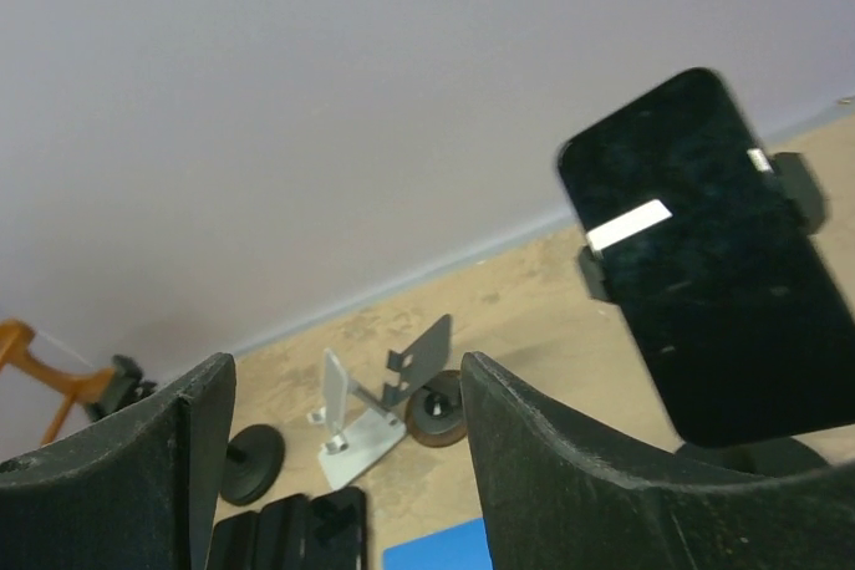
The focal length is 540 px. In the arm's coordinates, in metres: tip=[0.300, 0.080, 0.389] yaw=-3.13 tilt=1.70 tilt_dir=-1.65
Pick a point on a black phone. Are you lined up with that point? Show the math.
Black phone: pixel (752, 345)
Spot straight below the gripper: below the picture
Offset right in the picture ≈ 0.105 m
Offset up in the picture ≈ 0.041 m
Picture right, in the arm's axes = (cos(yaw), sin(yaw)) = (cos(-3.13), sin(-3.13)) = (-1.000, -0.012)
Picture up, in the arm's axes = (-sin(yaw), cos(yaw)) = (0.012, -1.000)
Move = offset right × picture right + offset up × picture up = 0.105 × (-1.000, -0.012) + 0.041 × (0.012, -1.000) = (-0.105, -0.042) m
New position = tip + move = (0.300, 0.080) + (-0.105, -0.042) = (0.195, 0.038) m
Distance to move = √((-0.105)² + (-0.042)²) = 0.113 m
Lined up (within 0.02 m)? 0.113 ≥ 0.02, so no
